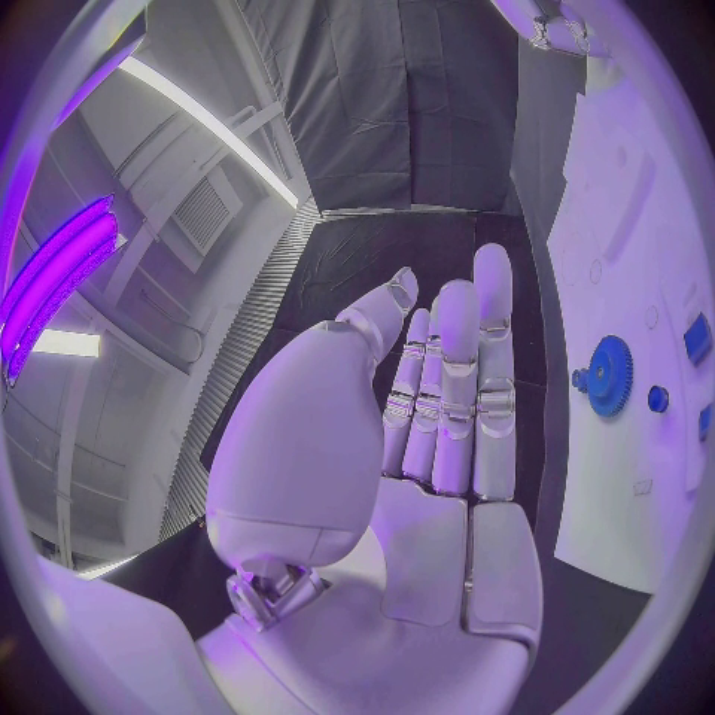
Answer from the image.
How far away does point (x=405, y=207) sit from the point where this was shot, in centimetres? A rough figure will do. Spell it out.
one hundred three centimetres
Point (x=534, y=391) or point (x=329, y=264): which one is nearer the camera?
point (x=534, y=391)
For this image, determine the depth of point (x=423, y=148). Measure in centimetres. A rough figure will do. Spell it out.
seventy-eight centimetres
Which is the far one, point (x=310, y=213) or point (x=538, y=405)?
point (x=310, y=213)
